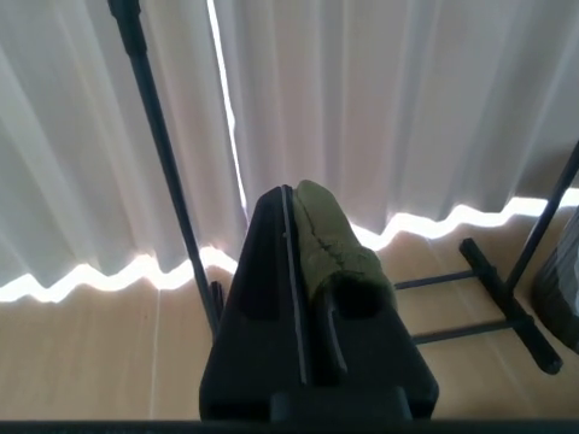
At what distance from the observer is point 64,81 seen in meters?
0.748

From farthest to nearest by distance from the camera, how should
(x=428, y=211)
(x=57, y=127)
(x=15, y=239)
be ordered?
(x=428, y=211)
(x=15, y=239)
(x=57, y=127)

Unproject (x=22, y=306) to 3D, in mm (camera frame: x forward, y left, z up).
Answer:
(1065, 767, -258)

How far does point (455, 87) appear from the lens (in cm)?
92.0

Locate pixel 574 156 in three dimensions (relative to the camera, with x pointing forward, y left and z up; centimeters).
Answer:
(74.2, -52.0, 11.2)

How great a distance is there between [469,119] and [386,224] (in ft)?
1.187

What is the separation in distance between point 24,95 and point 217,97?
380 millimetres

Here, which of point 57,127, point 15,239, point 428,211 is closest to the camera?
point 57,127

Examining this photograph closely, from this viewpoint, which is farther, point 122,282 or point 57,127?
point 122,282

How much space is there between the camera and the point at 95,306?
1.058 metres

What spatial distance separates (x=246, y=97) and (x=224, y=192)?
0.253 metres

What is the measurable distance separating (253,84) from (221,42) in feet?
0.372

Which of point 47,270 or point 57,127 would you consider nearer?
point 57,127

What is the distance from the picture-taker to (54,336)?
3.273ft

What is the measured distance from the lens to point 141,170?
0.891 metres

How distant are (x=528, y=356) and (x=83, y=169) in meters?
1.121

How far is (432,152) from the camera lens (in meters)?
1.036

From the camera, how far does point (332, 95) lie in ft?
2.853

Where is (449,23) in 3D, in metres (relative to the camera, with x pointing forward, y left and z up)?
(0.824, -0.329, 0.401)

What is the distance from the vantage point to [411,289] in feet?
3.497

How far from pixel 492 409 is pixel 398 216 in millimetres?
542

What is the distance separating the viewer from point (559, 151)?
1.119 meters

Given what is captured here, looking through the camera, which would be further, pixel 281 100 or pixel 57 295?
pixel 57 295
